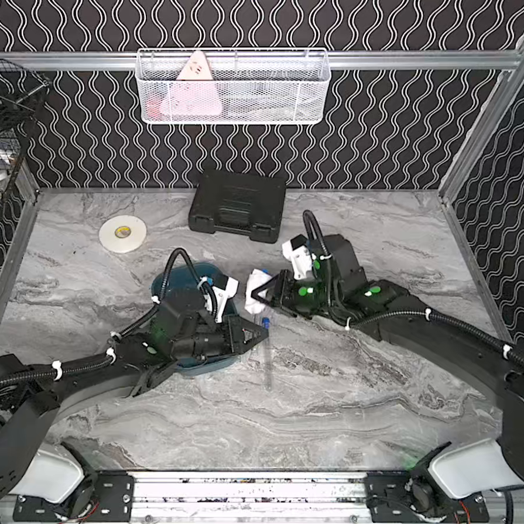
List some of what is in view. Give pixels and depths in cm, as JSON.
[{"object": "aluminium base rail", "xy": [317, 492], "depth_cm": 77.2}, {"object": "white tape roll", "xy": [122, 233], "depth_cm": 113.6}, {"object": "white wire basket", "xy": [178, 86], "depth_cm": 91.3}, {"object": "pink triangular card", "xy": [195, 93], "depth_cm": 88.0}, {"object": "black plastic tool case", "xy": [252, 206], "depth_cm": 113.1}]
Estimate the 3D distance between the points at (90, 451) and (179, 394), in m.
0.191
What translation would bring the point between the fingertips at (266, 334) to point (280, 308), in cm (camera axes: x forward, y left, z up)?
-6.2, -1.6, 5.7
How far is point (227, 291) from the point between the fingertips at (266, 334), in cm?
11.1
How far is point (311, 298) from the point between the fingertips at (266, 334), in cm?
12.9
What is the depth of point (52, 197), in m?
1.235
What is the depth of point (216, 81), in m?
0.946
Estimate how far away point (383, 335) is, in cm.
59.9
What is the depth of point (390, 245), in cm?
112.1
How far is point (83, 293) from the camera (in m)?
1.023
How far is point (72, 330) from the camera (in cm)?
96.7
